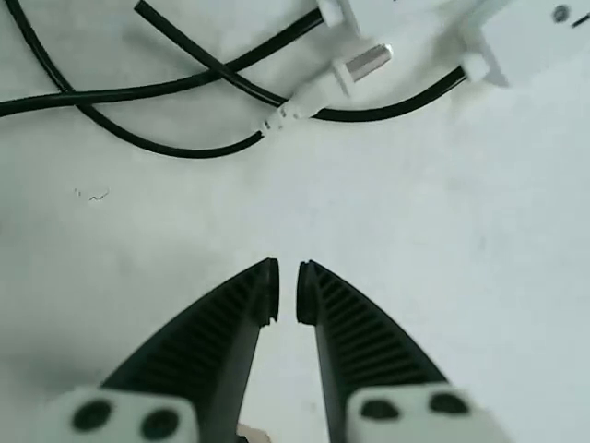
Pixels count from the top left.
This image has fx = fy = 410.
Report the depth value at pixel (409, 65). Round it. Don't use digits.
sixteen centimetres

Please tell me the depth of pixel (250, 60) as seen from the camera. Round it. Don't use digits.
fifteen centimetres

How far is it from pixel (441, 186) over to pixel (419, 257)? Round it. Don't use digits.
three centimetres

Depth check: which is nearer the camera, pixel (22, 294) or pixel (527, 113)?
pixel (527, 113)

